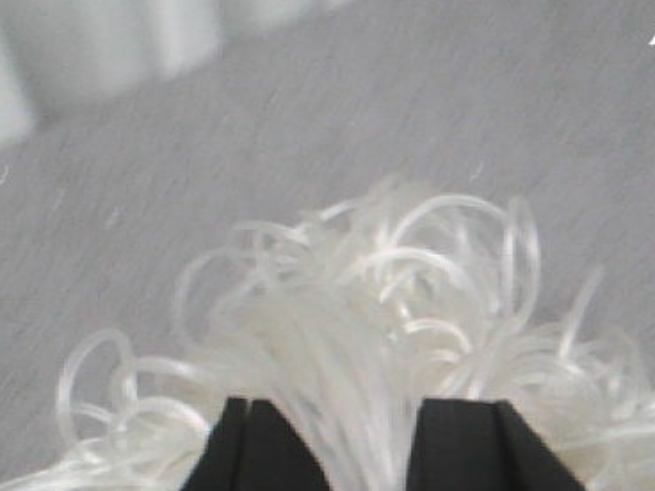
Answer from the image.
Input: Give me the depth of the spot at pixel (x=2, y=136). Measure in centimetres.
Output: 54.4 cm
Input: Which one's nearer, the spot at pixel (x=235, y=73) or the spot at pixel (x=541, y=225)?
Output: the spot at pixel (x=541, y=225)
Input: Looking at this photo, what's the depth of the spot at pixel (x=556, y=4)? Measure in centimetres.
Output: 62.0 cm
Input: Work out how far the spot at pixel (x=143, y=105) is from the camera's viewpoint. Measure in centimetres.
Output: 56.4 cm
Input: Say how far the spot at pixel (x=38, y=152) is from the spot at pixel (x=556, y=4). Measure in centimetres.
Output: 36.5 cm
Input: Please compute the straight-line distance between the spot at pixel (x=36, y=153) and the spot at pixel (x=143, y=105). Measure in centimetres.
Output: 7.2 cm
